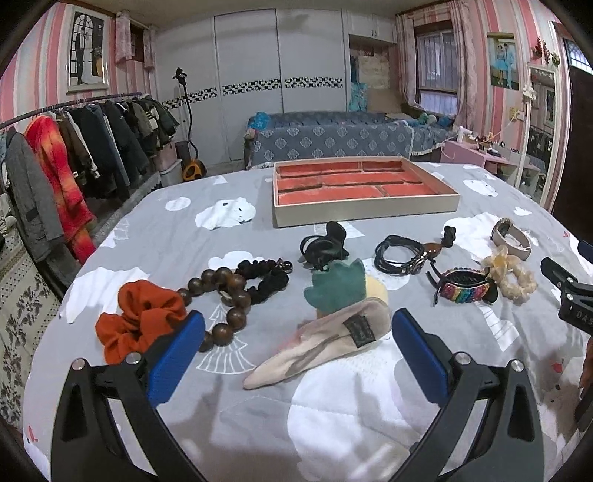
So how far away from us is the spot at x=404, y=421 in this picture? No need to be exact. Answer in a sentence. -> Looking through the camera, the spot at x=404, y=421 is about 11 cm away.
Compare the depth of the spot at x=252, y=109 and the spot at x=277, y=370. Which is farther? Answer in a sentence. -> In this photo, of the spot at x=252, y=109 and the spot at x=277, y=370, the more distant one is the spot at x=252, y=109.
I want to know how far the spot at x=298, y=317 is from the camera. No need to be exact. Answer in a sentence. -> The spot at x=298, y=317 sits 21 cm from the camera.
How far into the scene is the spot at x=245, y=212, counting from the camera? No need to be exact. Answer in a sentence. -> The z-distance from the camera to the spot at x=245, y=212 is 39 cm.
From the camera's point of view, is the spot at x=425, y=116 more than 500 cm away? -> No.
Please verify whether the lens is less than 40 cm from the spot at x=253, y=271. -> Yes.
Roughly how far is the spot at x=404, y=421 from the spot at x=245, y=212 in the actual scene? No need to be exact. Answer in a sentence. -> The 3D distance between the spot at x=404, y=421 and the spot at x=245, y=212 comes to 37 cm.
